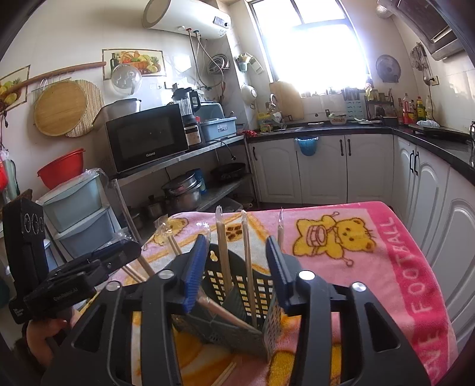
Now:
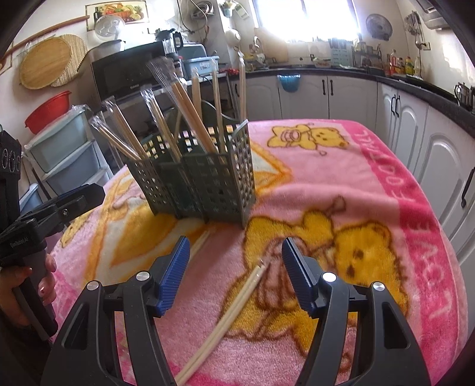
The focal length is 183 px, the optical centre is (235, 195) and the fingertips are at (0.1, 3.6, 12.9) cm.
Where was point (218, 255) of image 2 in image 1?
[243, 385]
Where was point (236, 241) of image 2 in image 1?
[260, 373]
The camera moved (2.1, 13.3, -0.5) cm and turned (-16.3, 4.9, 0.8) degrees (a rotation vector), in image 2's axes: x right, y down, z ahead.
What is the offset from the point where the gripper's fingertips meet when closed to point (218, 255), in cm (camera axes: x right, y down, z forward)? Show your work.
Same point in image 1: (243, 385)
Lens distortion: too large to triangulate
Depth ≈ 21.2 cm
Right of the camera ≈ -2.1 cm
Down from the camera ≈ 7.3 cm
From the fingertips = (right, down, depth) - fingertips = (-2.1, 7.3, 21.2) - (0.1, 3.6, 12.9) = (-2.2, 3.7, 8.3) cm
Between the fingers? no
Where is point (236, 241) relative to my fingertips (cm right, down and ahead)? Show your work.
Same point in image 1: (260, 373)
Lens distortion: too large to triangulate
Depth ≈ 22.5 cm
Right of the camera = (x - centre x) · depth / focal length = (236 - 235) · 22.5 / 183 = 0.1 cm
Down from the camera = (y - centre y) · depth / focal length = (241 - 195) · 22.5 / 183 = 5.7 cm
From the fingertips = (right, down, depth) - fingertips = (0.1, 5.7, 22.5) - (0.1, 3.6, 12.9) = (0.0, 2.1, 9.6) cm
Between the fingers? no
